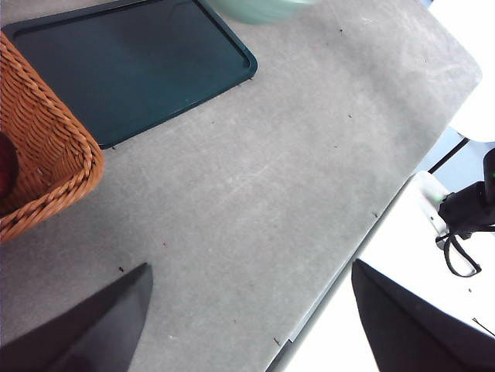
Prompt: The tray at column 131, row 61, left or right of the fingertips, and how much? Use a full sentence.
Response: The off-center distance of the tray at column 131, row 61 from the gripper centerline is 14 cm to the left.

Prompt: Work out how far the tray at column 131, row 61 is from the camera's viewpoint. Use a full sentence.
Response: The distance from the camera to the tray at column 131, row 61 is 41 cm.

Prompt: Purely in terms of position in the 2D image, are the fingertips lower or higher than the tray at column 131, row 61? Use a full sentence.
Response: In the 2D image, the fingertips appear lower than the tray at column 131, row 61.

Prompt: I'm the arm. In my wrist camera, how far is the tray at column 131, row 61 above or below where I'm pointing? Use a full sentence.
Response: From the hand camera's perspective, the tray at column 131, row 61 is offset from the gripper centerline by 6 cm up.

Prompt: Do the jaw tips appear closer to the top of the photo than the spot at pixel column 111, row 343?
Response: Yes.

